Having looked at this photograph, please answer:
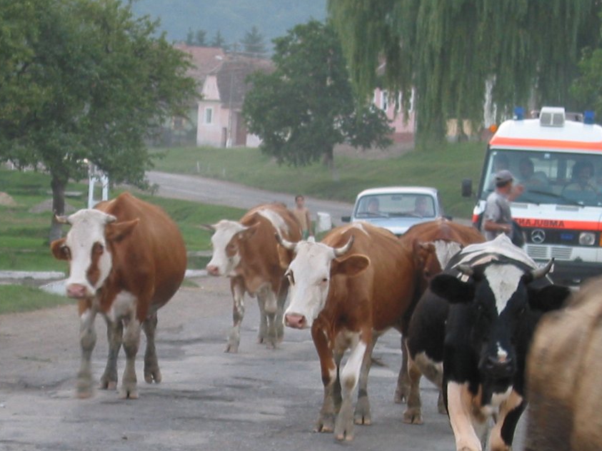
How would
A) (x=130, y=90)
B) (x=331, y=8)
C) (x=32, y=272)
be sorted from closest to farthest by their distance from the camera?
(x=32, y=272)
(x=130, y=90)
(x=331, y=8)

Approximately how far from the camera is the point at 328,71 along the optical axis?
7677 centimetres

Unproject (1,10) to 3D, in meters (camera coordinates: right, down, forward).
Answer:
(-7.12, -5.11, 35.73)

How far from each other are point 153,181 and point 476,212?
61191mm

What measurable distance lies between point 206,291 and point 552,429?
25.7 metres

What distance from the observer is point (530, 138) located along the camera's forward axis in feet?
87.1

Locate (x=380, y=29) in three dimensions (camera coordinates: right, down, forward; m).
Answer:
(2.33, -5.81, 45.74)

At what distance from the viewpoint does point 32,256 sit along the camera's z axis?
119 ft

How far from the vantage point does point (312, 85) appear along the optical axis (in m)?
76.4

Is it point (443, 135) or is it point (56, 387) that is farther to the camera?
point (443, 135)

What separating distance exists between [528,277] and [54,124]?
29373 millimetres

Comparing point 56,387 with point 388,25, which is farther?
point 388,25

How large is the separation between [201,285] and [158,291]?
16.0m

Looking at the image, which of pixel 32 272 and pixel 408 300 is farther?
pixel 32 272

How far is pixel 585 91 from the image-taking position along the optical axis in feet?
146

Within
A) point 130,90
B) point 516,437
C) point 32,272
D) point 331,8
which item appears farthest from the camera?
point 331,8

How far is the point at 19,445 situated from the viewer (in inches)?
430

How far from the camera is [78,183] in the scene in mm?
72089

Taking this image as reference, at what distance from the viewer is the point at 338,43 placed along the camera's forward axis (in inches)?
3008

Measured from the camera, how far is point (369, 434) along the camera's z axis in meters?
12.7

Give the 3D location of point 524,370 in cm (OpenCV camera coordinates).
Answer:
(130, 85, 885)

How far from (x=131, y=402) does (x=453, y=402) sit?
497 cm

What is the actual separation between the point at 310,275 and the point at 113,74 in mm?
27289
